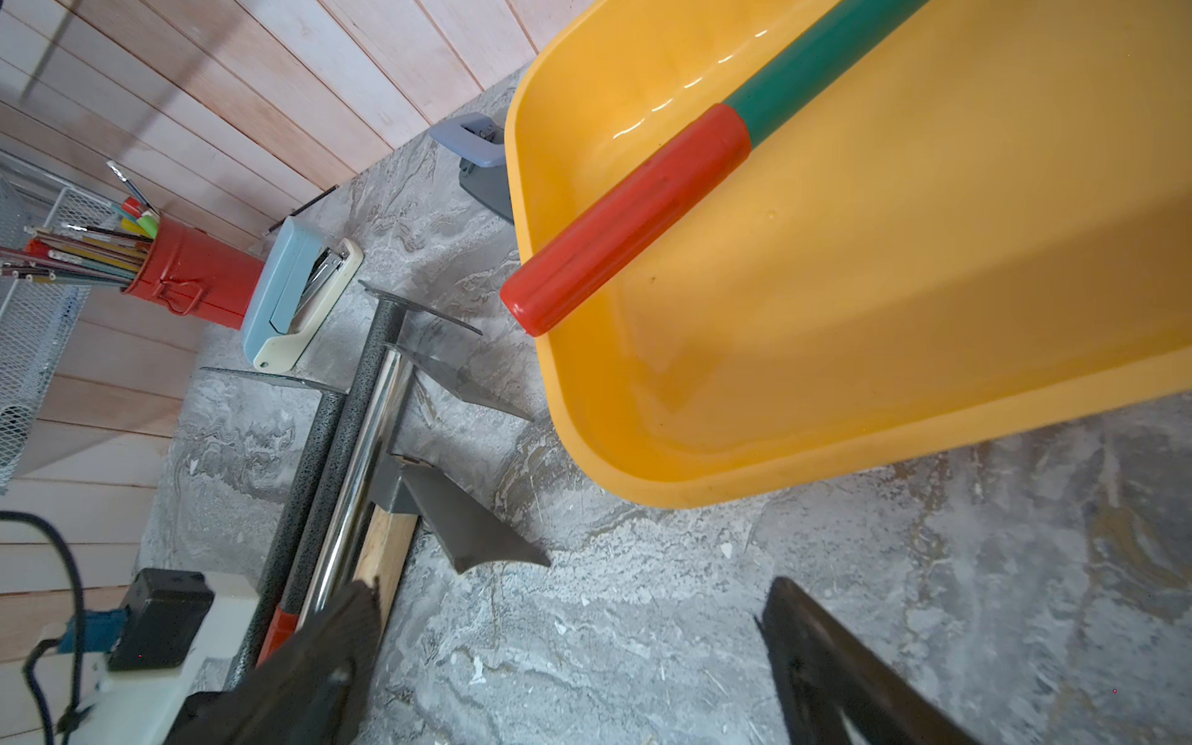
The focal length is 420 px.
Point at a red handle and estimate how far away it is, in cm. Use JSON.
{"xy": [631, 215], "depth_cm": 15.9}
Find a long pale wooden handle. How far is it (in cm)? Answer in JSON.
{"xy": [391, 529], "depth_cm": 26.6}
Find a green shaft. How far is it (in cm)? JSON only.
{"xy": [854, 27], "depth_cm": 16.1}
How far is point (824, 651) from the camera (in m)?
0.072
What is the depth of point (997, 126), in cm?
17.6
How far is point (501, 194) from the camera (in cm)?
32.9
